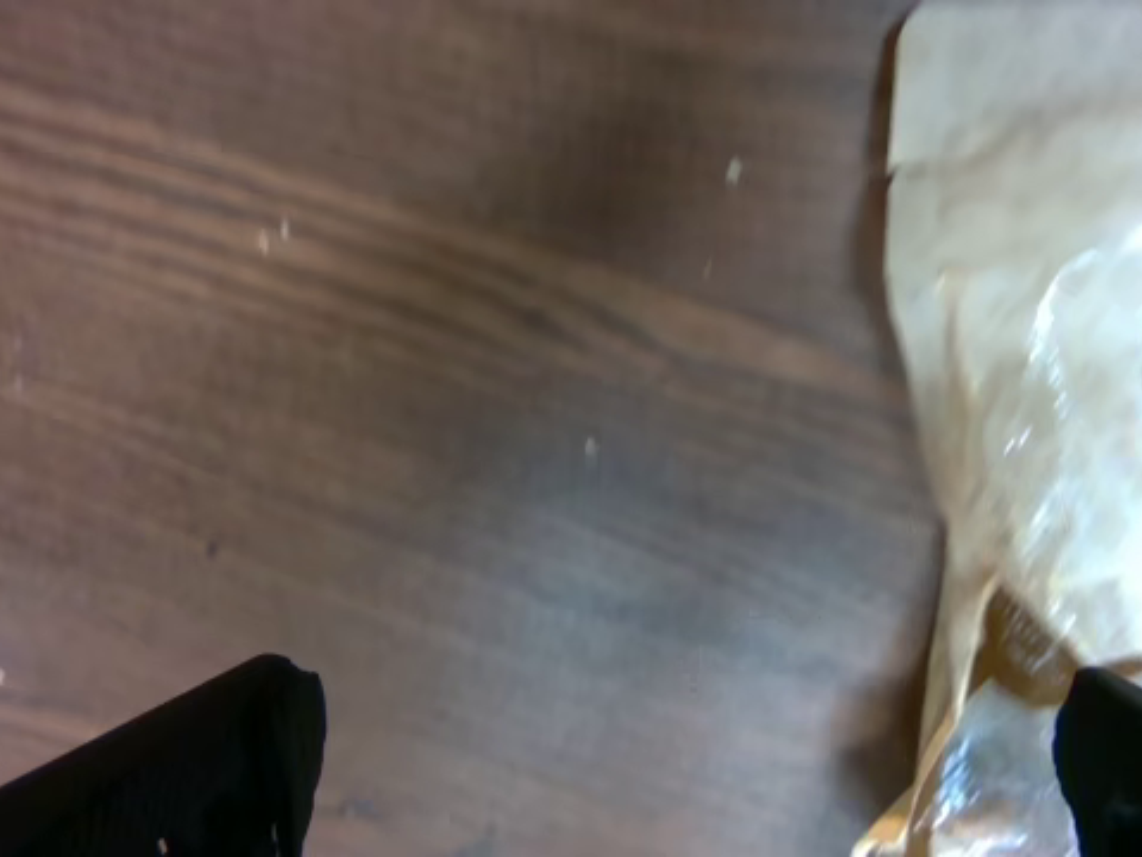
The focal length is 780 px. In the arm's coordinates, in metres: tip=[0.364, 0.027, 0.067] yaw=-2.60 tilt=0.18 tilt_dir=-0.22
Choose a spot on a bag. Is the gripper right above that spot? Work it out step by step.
Bag: at (1107, 358)
Going straight down, the gripper lands at: (721, 476)
Offset right in the picture ≈ 0.062 m
Offset up in the picture ≈ 0.035 m
Picture right, in the arm's axes = (cos(yaw), sin(yaw)) = (cos(-2.60), sin(-2.60)) = (-0.857, -0.516)
Picture up, in the arm's axes = (-sin(yaw), cos(yaw)) = (0.516, -0.857)
Move = offset right × picture right + offset up × picture up = 0.062 × (-0.857, -0.516) + 0.035 × (0.516, -0.857) = (-0.035, -0.062) m
Target = tip + move = (0.364, 0.027) + (-0.035, -0.062) = (0.329, -0.035) m
Length of the move = √((-0.035)² + (-0.062)²) = 0.071 m
Lined up (within 0.02 m)? 0.071 ≥ 0.02, so no
